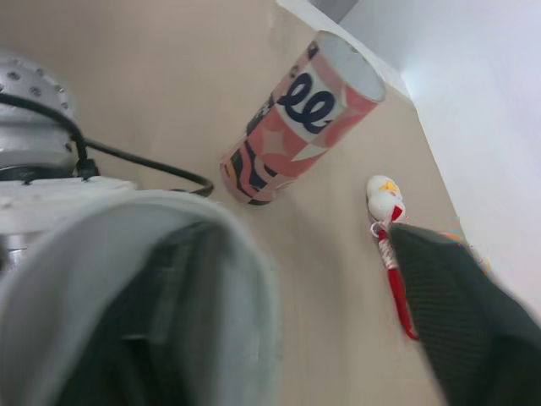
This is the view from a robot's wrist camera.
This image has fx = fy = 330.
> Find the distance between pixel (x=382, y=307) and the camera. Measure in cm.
about 35.2 centimetres
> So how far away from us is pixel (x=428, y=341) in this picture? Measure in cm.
about 8.1 centimetres
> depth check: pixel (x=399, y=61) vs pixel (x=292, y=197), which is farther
pixel (x=399, y=61)
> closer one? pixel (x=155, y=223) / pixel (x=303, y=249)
pixel (x=155, y=223)
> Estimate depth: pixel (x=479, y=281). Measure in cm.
about 6.9 centimetres
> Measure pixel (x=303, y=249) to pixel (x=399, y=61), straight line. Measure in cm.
about 68.5 centimetres
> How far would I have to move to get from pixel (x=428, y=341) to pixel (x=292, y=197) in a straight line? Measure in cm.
about 27.7 centimetres
